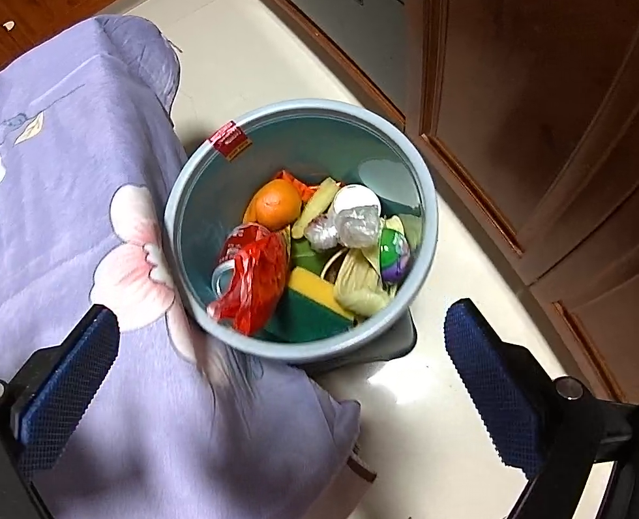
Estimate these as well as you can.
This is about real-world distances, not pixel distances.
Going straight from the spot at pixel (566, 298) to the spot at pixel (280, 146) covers 46 centimeters.
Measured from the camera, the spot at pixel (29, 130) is 34 centimeters away.
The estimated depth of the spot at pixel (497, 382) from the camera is 9 centimeters.
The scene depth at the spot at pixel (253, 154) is 40 centimeters.
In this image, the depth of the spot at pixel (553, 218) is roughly 44 centimeters.
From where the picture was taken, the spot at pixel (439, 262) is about 73 centimeters away.
